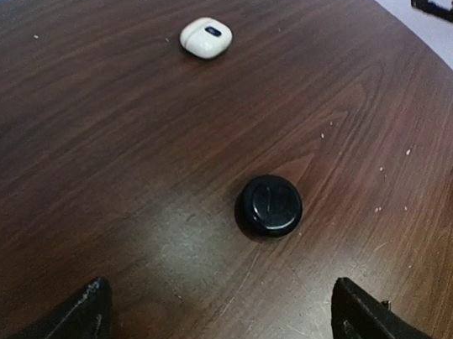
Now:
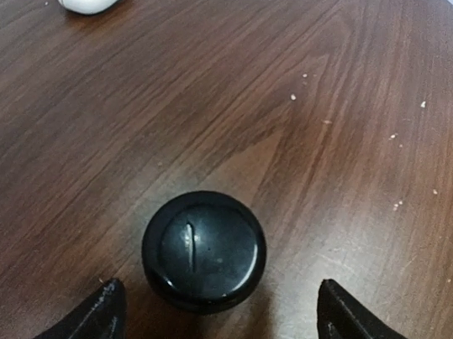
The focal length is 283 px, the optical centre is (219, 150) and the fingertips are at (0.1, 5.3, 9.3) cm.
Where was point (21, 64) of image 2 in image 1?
[156, 80]
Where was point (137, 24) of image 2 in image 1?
[232, 72]
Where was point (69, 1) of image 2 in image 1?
[191, 47]
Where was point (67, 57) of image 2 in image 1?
[189, 84]
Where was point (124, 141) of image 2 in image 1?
[228, 142]
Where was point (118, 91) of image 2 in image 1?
[224, 114]
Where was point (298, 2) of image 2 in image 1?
[334, 71]
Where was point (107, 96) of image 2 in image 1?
[217, 115]
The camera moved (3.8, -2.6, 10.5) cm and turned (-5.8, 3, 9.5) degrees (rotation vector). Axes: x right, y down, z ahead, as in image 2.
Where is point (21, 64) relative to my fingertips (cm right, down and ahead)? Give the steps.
In image 1: (156, 80)
Lens distortion: too large to triangulate
Estimated depth ≈ 14.1 cm
Right of the camera ≈ -12.3 cm
Down from the camera ≈ -5.4 cm
Offset = (right, down, depth) − fingertips = (-12.3, -5.4, 14.1) − (0.1, 5.3, 9.3) = (-12.4, -10.7, 4.8) cm
Would closing now pinch that exact spot? no
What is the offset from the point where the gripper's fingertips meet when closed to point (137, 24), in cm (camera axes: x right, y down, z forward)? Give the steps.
In image 1: (232, 72)
Lens distortion: too large to triangulate
Estimated depth ≈ 16.8 cm
Right of the camera ≈ -5.4 cm
Down from the camera ≈ -8.2 cm
Offset = (right, down, depth) − fingertips = (-5.4, -8.2, 16.8) − (0.1, 5.3, 9.3) = (-5.5, -13.5, 7.5) cm
Would closing now pinch that exact spot? no
